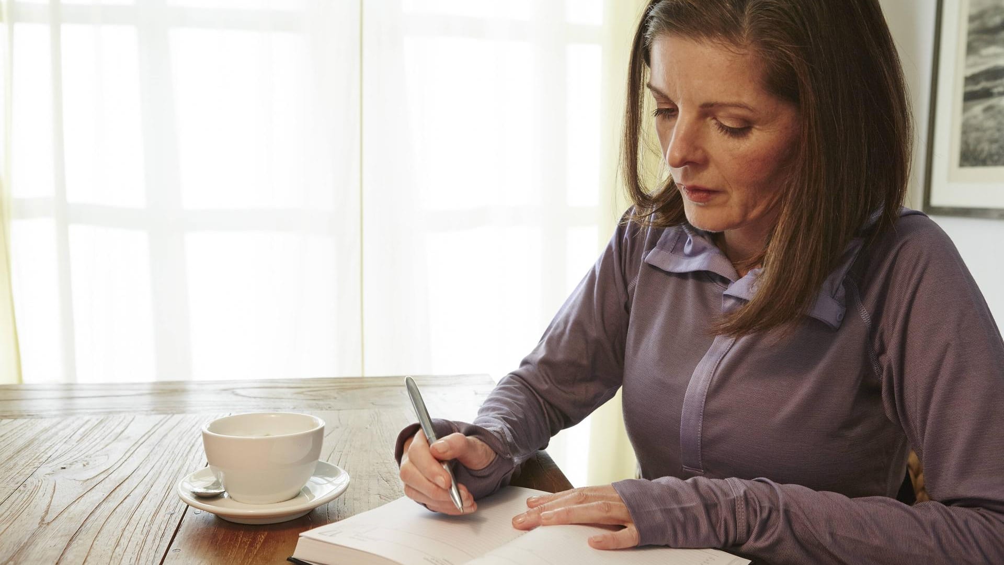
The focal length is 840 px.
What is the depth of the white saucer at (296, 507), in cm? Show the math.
Opposite edges: (177, 492), (349, 485)
Real size across the line of sight ≈ 17.1 cm
Apparent size = √((349 - 177)² + (492 - 485)²) = 172 px
Depth = focal length · real size / apparent size = 840 · 17.1 / 172 = 83.5 cm
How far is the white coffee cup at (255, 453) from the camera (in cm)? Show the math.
Opposite edges: (202, 440), (324, 440)
Real size across the line of sight ≈ 12.1 cm
Apparent size = 324 - 202 = 122 px
Depth = focal length · real size / apparent size = 840 · 12.1 / 122 = 83.3 cm
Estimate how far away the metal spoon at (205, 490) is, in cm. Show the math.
Opposite edges: (191, 493), (222, 485)
Real size across the line of sight ≈ 3.3 cm
Apparent size = √((222 - 191)² + (493 - 485)²) = 32 px
Depth = focal length · real size / apparent size = 840 · 3.3 / 32 = 86.6 cm
